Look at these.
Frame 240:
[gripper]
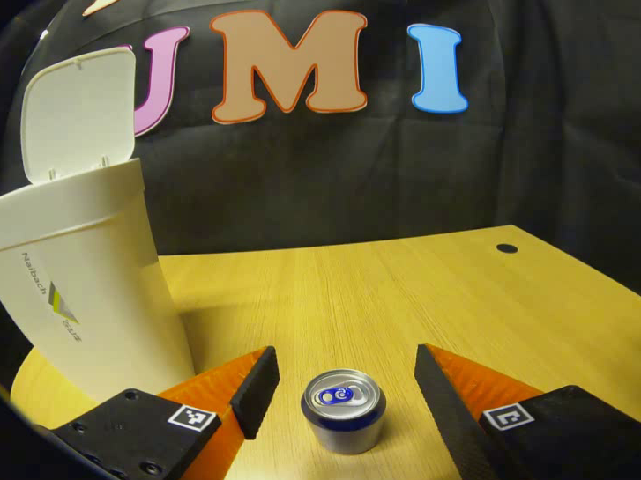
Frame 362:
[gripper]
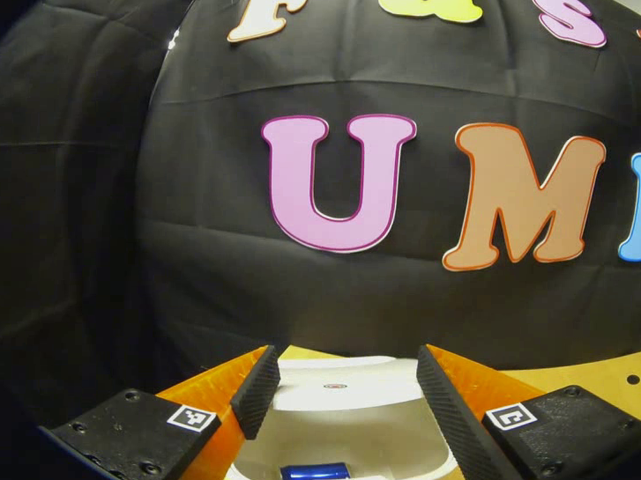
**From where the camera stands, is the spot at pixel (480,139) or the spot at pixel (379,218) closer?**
The spot at pixel (480,139), it seems.

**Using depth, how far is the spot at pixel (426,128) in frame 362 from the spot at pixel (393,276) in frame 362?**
Roughly 31.9 cm.

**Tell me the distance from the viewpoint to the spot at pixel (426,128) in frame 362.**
41.5 cm.

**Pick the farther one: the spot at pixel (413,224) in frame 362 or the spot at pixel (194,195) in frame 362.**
The spot at pixel (194,195) in frame 362, I'd say.

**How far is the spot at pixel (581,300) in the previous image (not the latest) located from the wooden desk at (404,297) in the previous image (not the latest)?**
Estimated: 33.7 cm.

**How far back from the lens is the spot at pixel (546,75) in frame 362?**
Roughly 29.6 cm.

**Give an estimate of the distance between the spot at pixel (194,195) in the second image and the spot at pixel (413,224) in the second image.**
Straight line: 51.4 cm.

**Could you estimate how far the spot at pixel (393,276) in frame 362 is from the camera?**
Roughly 52.0 cm from the viewpoint.

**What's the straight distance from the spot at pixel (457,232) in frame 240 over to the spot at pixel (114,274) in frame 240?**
Approximately 70.6 cm.

